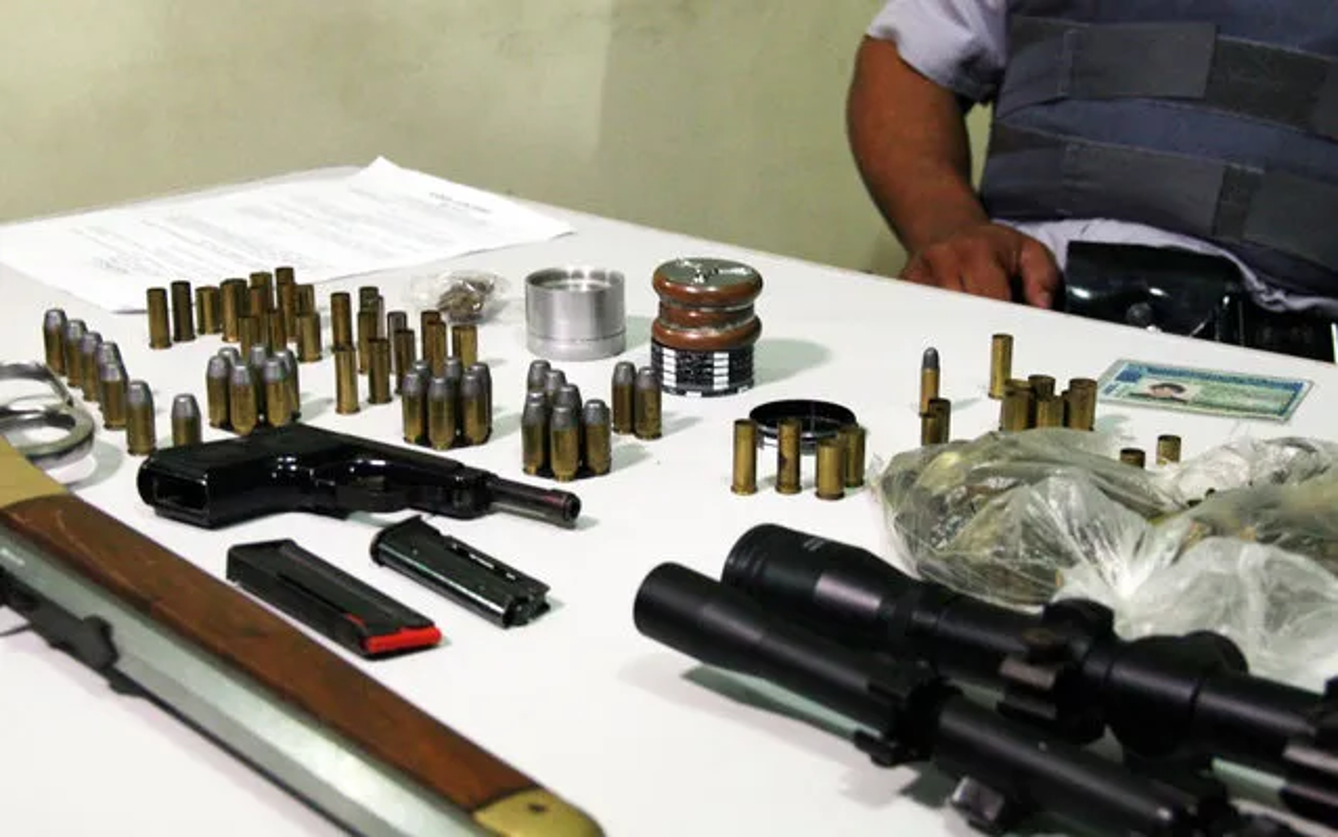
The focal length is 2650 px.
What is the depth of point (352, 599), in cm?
104.4
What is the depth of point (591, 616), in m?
1.05
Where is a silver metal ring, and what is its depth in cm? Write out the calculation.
Location: (576, 312)
Endpoints: (526, 310), (625, 314)
Size in pixels = √((625 - 526)² + (314 - 310)²) = 99 px
True size ≈ 5.0 cm
Distance = focal length · true size / size in pixels = 2650 · 5.0 / 99 = 133.8 cm
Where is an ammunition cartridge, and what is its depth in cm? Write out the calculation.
Location: (534, 434)
Endpoints: (532, 476), (537, 392)
Size in pixels = √((537 - 532)² + (476 - 392)²) = 84 px
True size ≈ 3.7 cm
Distance = focal length · true size / size in pixels = 2650 · 3.7 / 84 = 116.7 cm
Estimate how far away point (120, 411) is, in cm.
124.0
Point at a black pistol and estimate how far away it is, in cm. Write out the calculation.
Location: (329, 482)
Endpoints: (141, 473), (576, 499)
Size in pixels = √((576 - 141)² + (499 - 473)²) = 436 px
True size ≈ 18.7 cm
Distance = focal length · true size / size in pixels = 2650 · 18.7 / 436 = 113.7 cm
